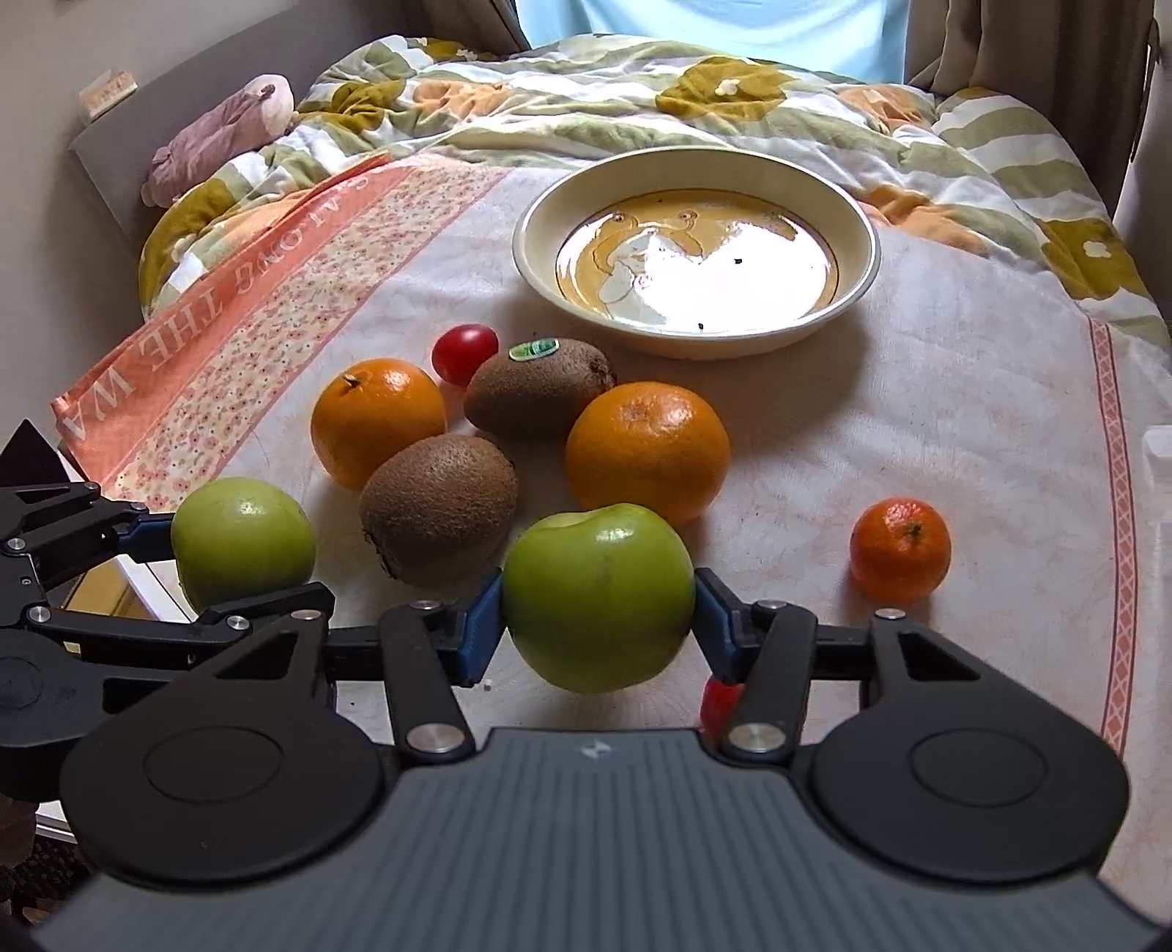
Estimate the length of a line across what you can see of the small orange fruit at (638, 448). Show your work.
Real size ≈ 5.8 cm
Edge pixels: (569, 435), (728, 465)
Size in pixels = √((728 − 569)² + (465 − 435)²) = 162 px
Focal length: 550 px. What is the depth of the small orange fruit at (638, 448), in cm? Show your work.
Depth = focal length × real size ÷ size in pixels = 550 × 5.8 ÷ 162 = 19.7 cm
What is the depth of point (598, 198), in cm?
33.1
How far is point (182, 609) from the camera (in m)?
0.208
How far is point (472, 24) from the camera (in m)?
1.254
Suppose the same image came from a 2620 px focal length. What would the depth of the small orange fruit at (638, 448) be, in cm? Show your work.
Depth = focal length × real size ÷ size in pixels = 2620 × 5.8 ÷ 162 = 93.8 cm
